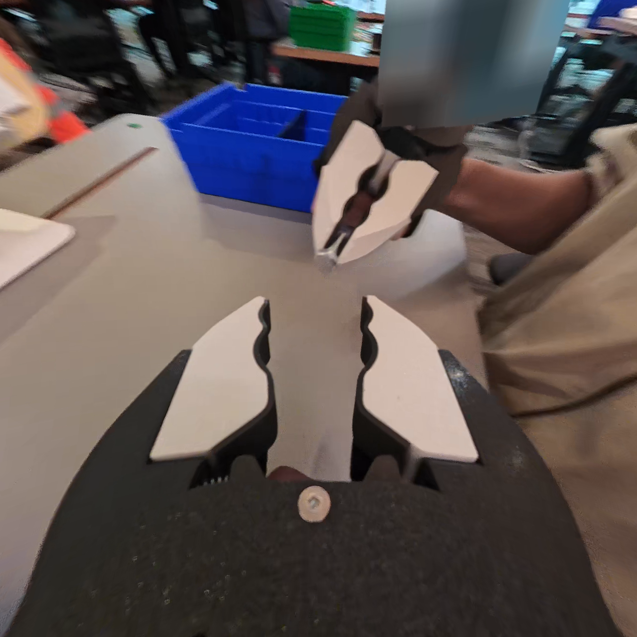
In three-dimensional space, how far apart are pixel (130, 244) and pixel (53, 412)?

Straight line: 225 mm.

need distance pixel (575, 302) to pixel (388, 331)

roughly 265 mm

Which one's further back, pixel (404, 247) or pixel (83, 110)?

Pixel (83, 110), by depth.

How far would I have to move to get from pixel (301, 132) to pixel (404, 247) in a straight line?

It's about 300 mm.

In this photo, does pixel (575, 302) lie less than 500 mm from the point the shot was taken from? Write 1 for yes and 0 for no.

1

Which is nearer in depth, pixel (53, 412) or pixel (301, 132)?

It looks like pixel (53, 412) is nearer.

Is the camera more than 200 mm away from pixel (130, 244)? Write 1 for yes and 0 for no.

1

